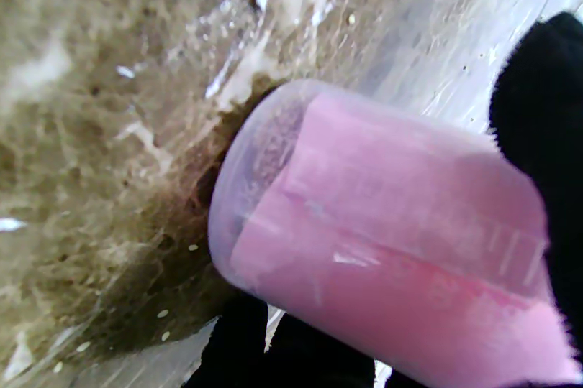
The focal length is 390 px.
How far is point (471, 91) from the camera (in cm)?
27.3
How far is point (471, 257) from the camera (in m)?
0.076
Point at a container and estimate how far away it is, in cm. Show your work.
Pixel: (378, 221)
Edge pixels: (359, 350), (472, 133)
Size in pixels = sqrt((472 - 359)^2 + (350 - 133)^2) = 245 px
Physical size ≈ 5.5 cm
Depth = focal length * physical size / size in pixels = 390 * 5.5 / 245 = 8.8 cm
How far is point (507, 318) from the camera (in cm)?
7.5
